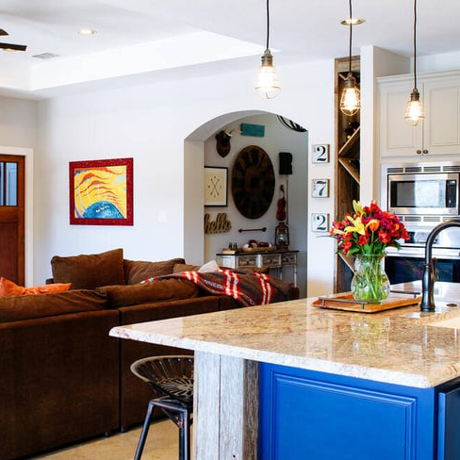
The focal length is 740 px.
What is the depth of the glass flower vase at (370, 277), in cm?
306.4
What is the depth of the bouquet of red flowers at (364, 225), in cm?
293.2
